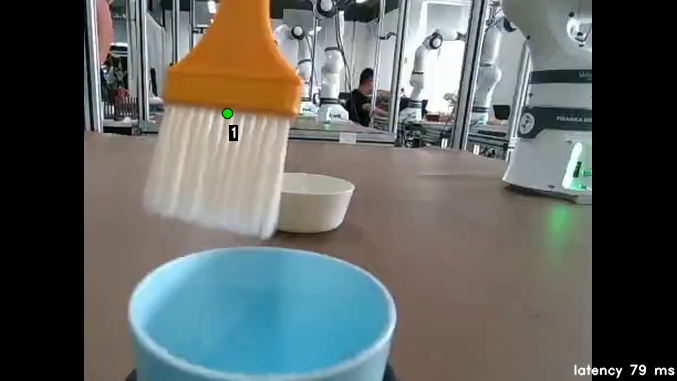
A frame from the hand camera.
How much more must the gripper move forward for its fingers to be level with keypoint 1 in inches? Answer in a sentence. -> The fingertips would draw level with keypoint 1 after a forward move of 0.4 inches.
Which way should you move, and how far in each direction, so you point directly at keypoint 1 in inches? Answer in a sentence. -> The planar move that aligns the end effector with keypoint 1 is 0.6 inches to the left and 3.5 inches up.
